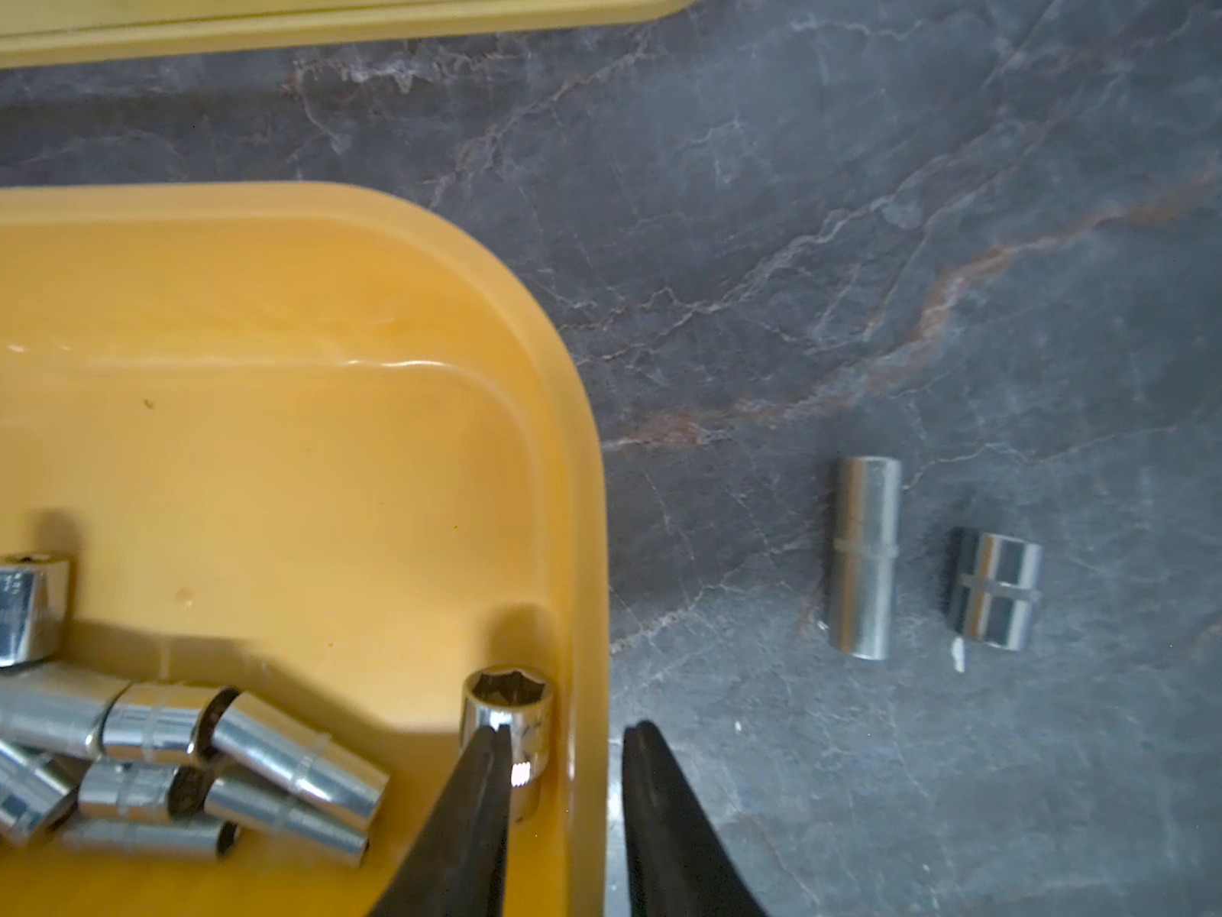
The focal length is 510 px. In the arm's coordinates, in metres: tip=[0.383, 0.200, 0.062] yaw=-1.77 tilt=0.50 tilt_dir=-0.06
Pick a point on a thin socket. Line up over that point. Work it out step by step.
Thin socket: at (868, 507)
Spot straight below the gripper: (568, 750)
Gap right in the picture: about 0.073 m
Gap up in the picture: about 0.040 m
Picture right, in the arm's axes = (cos(yaw), sin(yaw)) = (cos(-1.77), sin(-1.77)) = (-0.198, -0.980)
Picture up, in the arm's axes = (-sin(yaw), cos(yaw)) = (0.980, -0.198)
Move = gap right * picture right + gap up * picture up = 0.073 * (-0.198, -0.980) + 0.040 * (0.980, -0.198) = (0.025, -0.079) m
Goal = tip + move = (0.383, 0.200) + (0.025, -0.079) = (0.408, 0.121) m
Length of the move = sqrt(0.025^2 + (-0.079)^2) = 0.083 m
Lined up already (within 0.02 m)? 0.083 >= 0.02, so no
